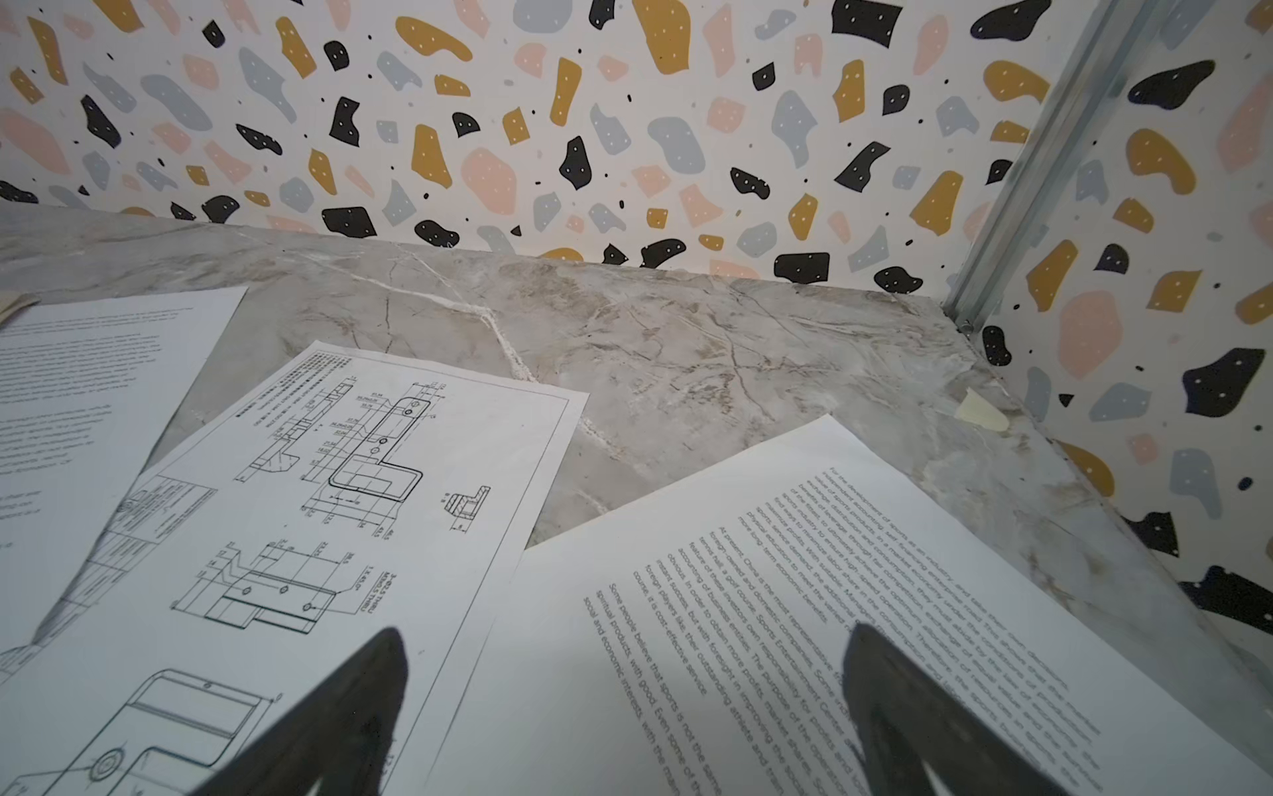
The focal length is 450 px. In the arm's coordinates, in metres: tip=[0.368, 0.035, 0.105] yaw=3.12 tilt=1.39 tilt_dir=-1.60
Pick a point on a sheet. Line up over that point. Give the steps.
Sheet: at (656, 675)
Going straight down, the gripper lands at: (607, 788)
Error right in the image ≈ 0.018 m
Error up in the image ≈ 0.032 m
Image right, in the arm's axes = (cos(yaw), sin(yaw)) = (cos(3.12), sin(3.12)) = (-1.000, 0.022)
Image up, in the arm's axes = (-sin(yaw), cos(yaw)) = (-0.022, -1.000)
Move = error right · image right + error up · image up = 0.018 · (-1.000, 0.022) + 0.032 · (-0.022, -1.000) = (-0.019, -0.032) m
Target = tip + move = (0.368, 0.035) + (-0.019, -0.032) = (0.349, 0.003) m
Length of the move = √((-0.019)² + (-0.032)²) = 0.037 m
Lined up before the move (within 0.02 m)? 0.037 ≥ 0.02, so no
